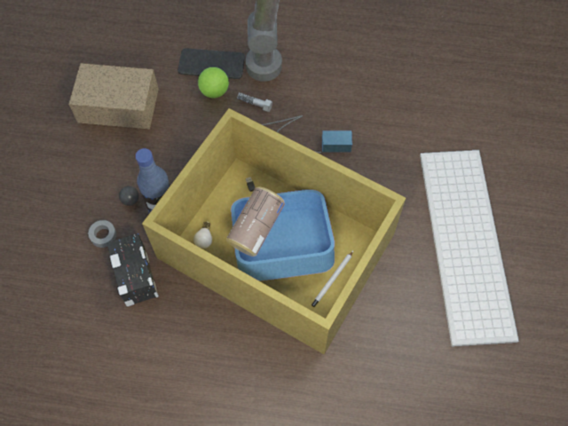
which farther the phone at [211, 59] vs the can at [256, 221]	The phone
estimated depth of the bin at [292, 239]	1.48 metres
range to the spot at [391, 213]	1.36 metres
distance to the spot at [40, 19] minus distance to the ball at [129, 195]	0.26 metres
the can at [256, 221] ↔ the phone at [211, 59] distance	0.54 metres
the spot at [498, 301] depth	1.44 metres
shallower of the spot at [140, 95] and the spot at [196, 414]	The spot at [196, 414]
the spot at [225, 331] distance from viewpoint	1.43 metres
